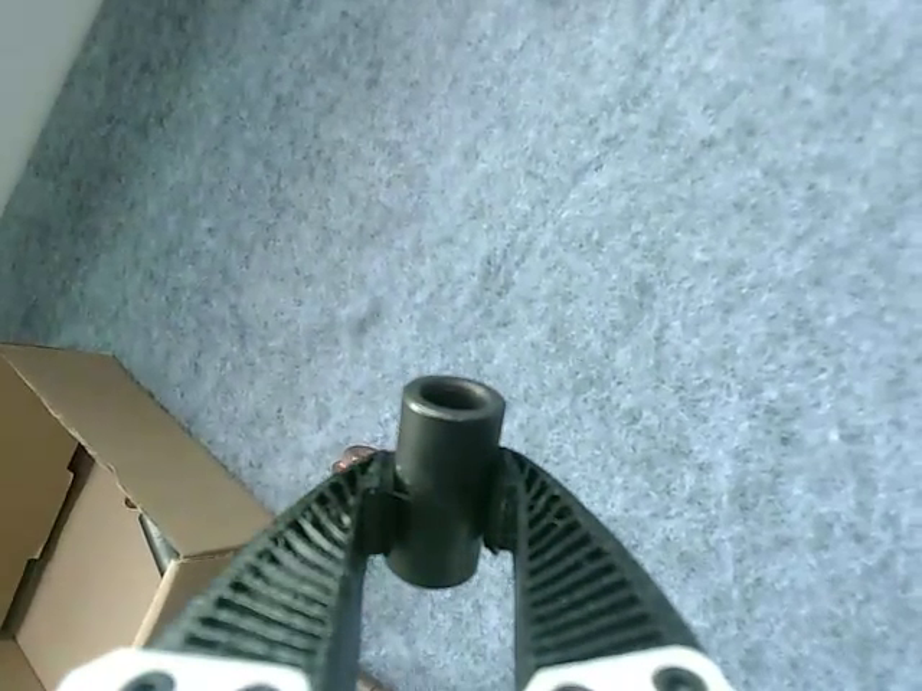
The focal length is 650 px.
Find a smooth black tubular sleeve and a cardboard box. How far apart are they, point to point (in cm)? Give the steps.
Smooth black tubular sleeve: pixel (447, 457), depth ≈ 11.1 cm
Cardboard box: pixel (78, 485), depth ≈ 31.2 cm
Gap across the image ≈ 19.2 cm
Depth gap = 31.2 − 11.1 = 20.1 cm
Total distance = √(gap across the image² + depth gap²) = √(19.2² + 20.1²) = 27.8 cm
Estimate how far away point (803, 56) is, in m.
0.179
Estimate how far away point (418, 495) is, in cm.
11.4
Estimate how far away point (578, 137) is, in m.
0.209
